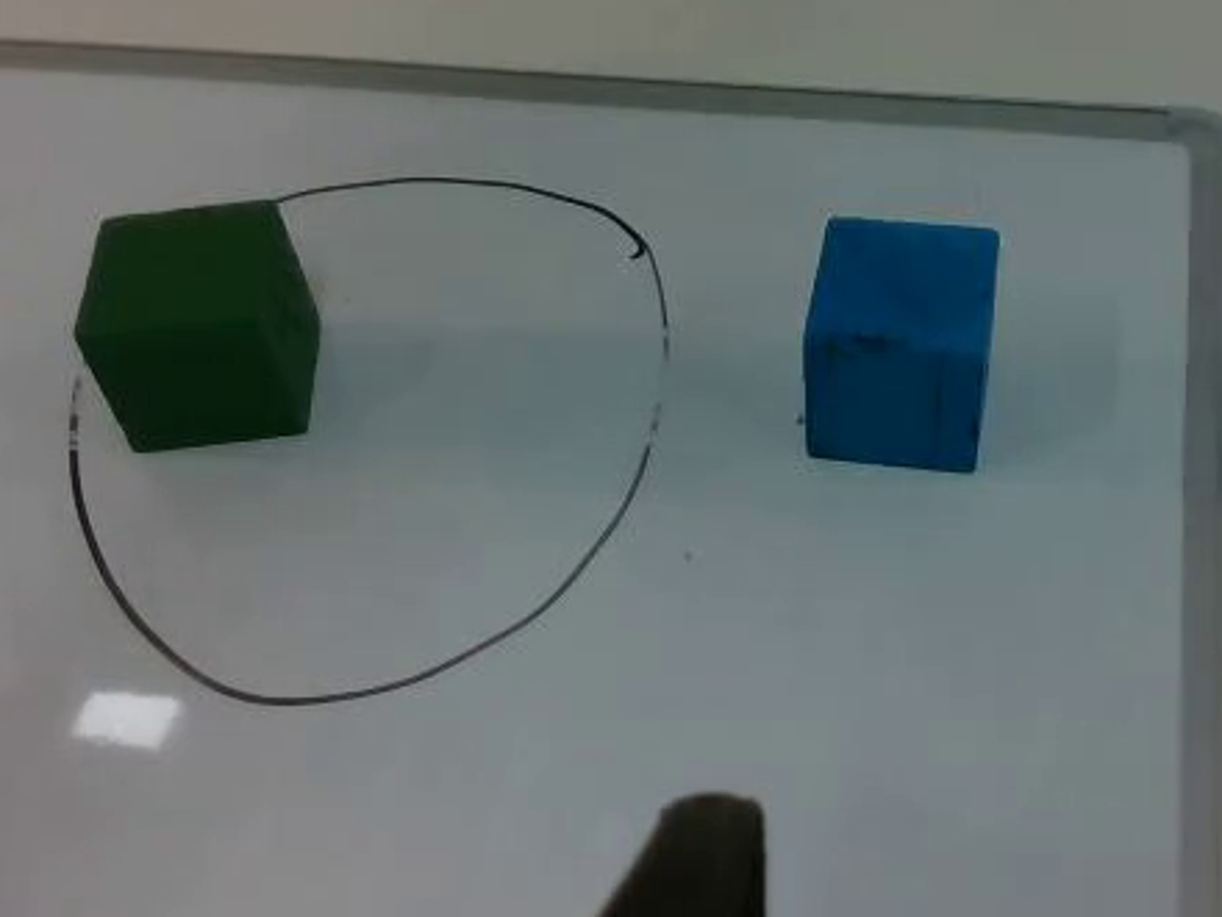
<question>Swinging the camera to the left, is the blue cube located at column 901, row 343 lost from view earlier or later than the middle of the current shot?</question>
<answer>earlier</answer>
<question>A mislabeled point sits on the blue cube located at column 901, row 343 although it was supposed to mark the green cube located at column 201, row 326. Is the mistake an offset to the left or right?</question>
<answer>right</answer>
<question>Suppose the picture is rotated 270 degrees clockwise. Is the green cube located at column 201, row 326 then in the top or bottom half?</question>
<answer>bottom</answer>
